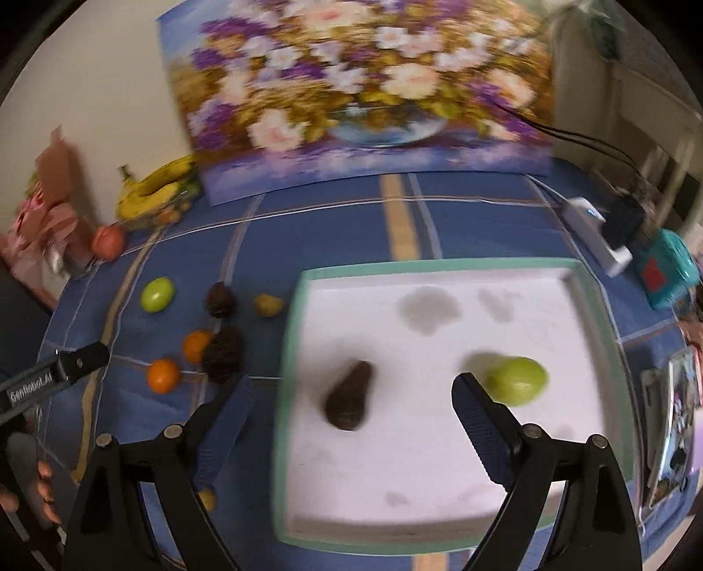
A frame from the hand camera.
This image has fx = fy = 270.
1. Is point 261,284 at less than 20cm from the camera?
No.
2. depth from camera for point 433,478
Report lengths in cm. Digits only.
15.6
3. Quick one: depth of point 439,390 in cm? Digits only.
19.2
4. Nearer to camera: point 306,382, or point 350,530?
point 350,530
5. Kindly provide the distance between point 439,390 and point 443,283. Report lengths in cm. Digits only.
10.2
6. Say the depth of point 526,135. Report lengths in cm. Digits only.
29.2
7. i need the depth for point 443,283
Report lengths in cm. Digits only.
24.4
